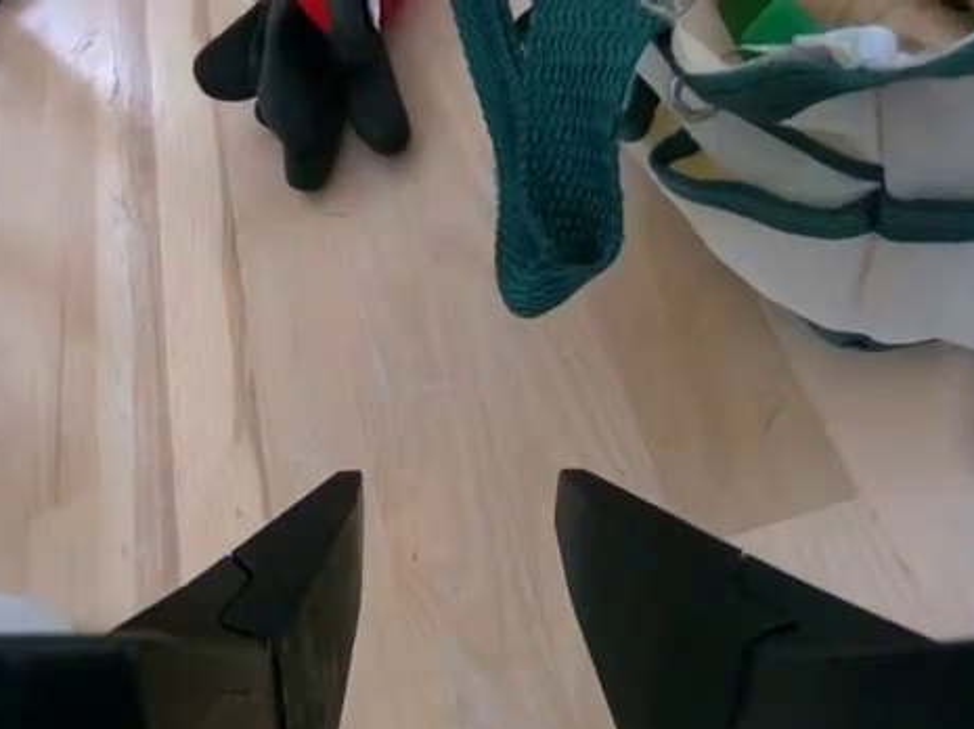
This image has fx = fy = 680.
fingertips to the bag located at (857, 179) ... right 0.067m, then up 0.048m, then forward 0.023m
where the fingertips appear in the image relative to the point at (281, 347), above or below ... below
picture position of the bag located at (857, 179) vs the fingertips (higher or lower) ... higher
